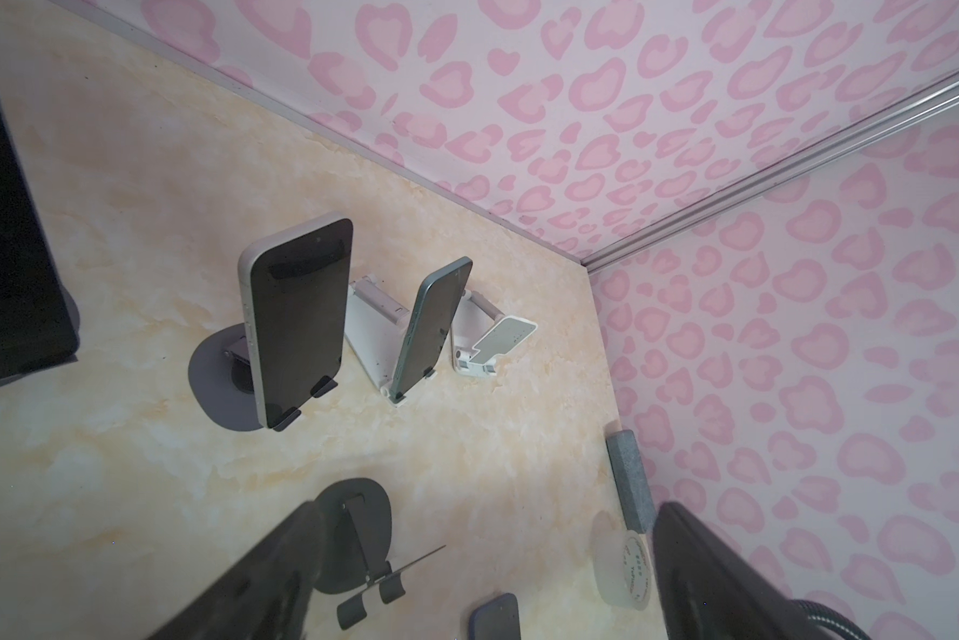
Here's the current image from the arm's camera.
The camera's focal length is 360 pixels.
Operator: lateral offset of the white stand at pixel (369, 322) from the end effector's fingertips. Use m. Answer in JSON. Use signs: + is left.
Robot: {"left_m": 0.131}
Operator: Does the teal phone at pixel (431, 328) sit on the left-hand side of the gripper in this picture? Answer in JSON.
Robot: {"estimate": true}
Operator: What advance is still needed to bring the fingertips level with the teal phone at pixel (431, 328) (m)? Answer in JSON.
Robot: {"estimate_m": 0.240}
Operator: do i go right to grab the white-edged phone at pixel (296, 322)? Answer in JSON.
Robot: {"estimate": false}
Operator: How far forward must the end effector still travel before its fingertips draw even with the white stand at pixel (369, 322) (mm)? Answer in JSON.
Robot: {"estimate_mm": 289}
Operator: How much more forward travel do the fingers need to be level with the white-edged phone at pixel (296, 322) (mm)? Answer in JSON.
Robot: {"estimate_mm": 135}
